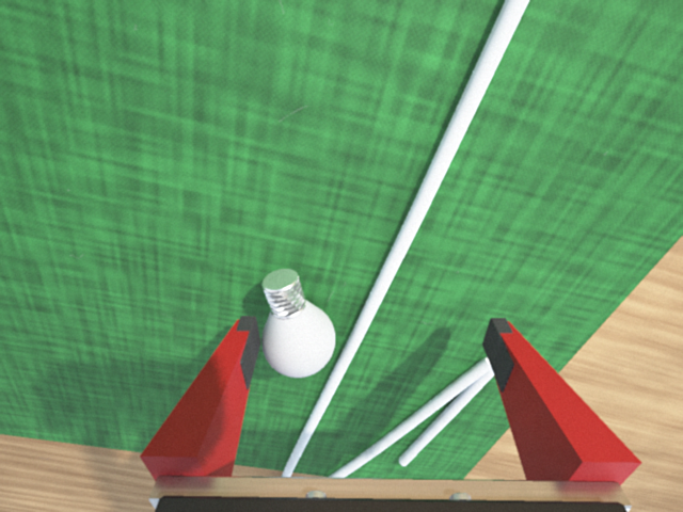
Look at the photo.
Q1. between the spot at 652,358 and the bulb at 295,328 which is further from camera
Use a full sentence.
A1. Between the spot at 652,358 and the bulb at 295,328, the object deeper in the scene is the spot at 652,358.

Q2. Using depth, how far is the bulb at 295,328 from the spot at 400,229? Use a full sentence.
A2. The segment joining the bulb at 295,328 and the spot at 400,229 has a length of 54 mm.

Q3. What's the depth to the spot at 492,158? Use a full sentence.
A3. From the lens, the spot at 492,158 is about 120 mm away.

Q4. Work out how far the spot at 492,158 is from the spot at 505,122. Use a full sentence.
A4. The actual distance between the spot at 492,158 and the spot at 505,122 is close to 12 mm.

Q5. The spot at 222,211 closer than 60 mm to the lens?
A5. No

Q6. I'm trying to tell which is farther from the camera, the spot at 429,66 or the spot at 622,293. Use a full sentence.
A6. Depth comparison of the spot at 429,66 and the spot at 622,293: the farther is the spot at 622,293.

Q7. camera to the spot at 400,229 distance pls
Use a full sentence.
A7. Measured from the camera, the spot at 400,229 is 134 mm away.

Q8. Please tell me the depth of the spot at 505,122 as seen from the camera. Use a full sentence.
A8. From the lens, the spot at 505,122 is about 114 mm away.

